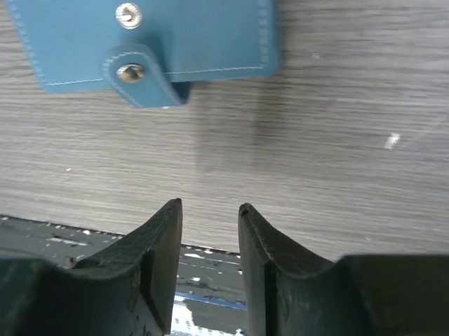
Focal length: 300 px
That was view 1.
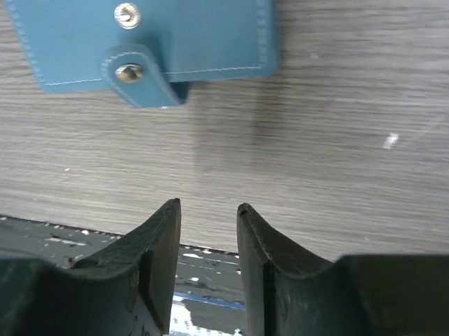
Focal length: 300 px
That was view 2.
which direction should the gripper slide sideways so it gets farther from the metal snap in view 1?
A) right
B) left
A) right
